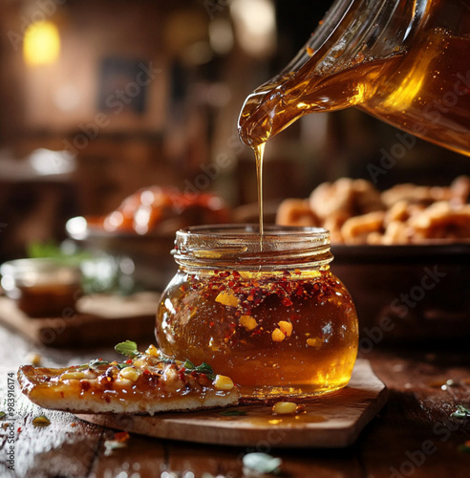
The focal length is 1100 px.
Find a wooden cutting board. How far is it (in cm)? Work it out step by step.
Position in the image: (272, 428)
Edge pixels: (80, 417), (384, 402)
Apparent span = sqrt((384 - 80)**2 + (417 - 402)**2) = 304 px
Physical span ~ 13.2 cm
Distance from the camera = focal length * physical span / apparent span = 1100 * 13.2 / 304 = 47.8 cm
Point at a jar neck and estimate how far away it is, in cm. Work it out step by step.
Position in the image: (252, 248)
Edge pixels: (176, 248), (329, 248)
Apparent span = 329 - 176 = 153 px
Physical span ~ 7.4 cm
Distance from the camera = focal length * physical span / apparent span = 1100 * 7.4 / 153 = 53.2 cm
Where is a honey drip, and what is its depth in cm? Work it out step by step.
Position in the image: (260, 185)
Edge pixels: (259, 144), (261, 249)
Apparent span = sqrt((261 - 259)**2 + (249 - 144)**2) = 105 px
Physical span ~ 5.0 cm
Distance from the camera = focal length * physical span / apparent span = 1100 * 5.0 / 105 = 52.4 cm
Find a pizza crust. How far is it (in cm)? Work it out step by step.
Position in the image: (121, 389)
Edge pixels: (20, 385), (238, 393)
Apparent span = sqrt((238 - 20)**2 + (393 - 385)**2) = 218 px
Physical span ~ 9.7 cm
Distance from the camera = focal length * physical span / apparent span = 1100 * 9.7 / 218 = 48.9 cm
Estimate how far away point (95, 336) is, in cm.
72.4
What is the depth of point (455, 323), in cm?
65.7
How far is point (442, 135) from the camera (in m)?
0.552
